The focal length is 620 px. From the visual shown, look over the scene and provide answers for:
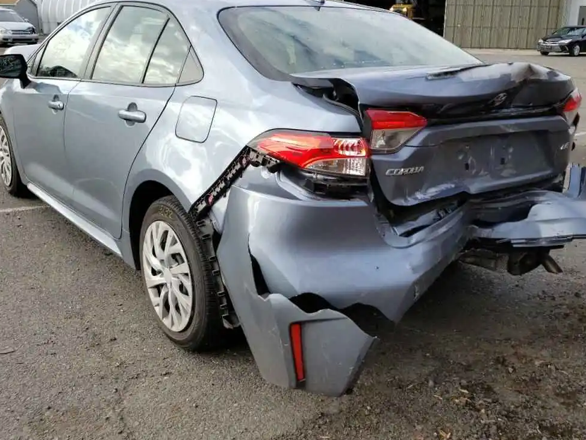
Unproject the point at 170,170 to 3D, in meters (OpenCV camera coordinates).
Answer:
(-0.55, -0.22, 2.81)

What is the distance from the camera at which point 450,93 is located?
7.91ft

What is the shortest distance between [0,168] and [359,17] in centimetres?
359

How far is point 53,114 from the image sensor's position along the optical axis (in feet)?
13.2

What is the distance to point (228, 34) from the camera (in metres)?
2.88

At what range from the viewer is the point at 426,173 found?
8.19 ft

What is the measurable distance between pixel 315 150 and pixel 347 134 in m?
0.13

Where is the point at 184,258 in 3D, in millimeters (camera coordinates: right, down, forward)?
(-491, 173, 2844)

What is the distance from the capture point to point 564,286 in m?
3.75

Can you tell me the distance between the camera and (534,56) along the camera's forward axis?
29159mm

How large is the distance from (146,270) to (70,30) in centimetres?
200

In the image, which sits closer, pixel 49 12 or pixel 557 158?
pixel 557 158

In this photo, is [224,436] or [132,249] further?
[132,249]

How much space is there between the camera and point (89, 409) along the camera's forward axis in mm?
2586

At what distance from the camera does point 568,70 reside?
21.5m

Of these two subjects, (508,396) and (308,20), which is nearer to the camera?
(508,396)

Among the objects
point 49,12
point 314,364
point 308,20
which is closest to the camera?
point 314,364

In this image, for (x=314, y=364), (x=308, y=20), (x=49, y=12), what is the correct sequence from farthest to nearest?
(x=49, y=12) → (x=308, y=20) → (x=314, y=364)

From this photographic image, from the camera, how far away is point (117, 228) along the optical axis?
11.2 ft

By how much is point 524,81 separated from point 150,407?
209cm

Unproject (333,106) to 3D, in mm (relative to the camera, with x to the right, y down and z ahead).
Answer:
(156, -432, 2344)

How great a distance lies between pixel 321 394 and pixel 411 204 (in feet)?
2.67

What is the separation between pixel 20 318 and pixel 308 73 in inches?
78.0
